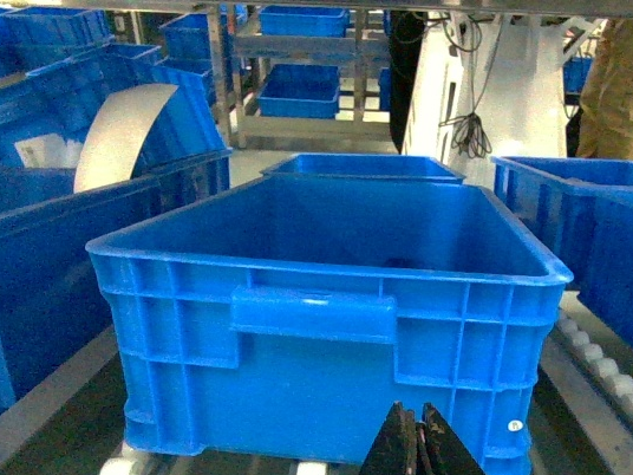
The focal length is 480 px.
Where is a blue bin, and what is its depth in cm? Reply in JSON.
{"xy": [285, 306], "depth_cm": 28.7}
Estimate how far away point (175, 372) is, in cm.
33.2
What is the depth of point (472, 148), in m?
1.406
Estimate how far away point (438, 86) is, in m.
1.445
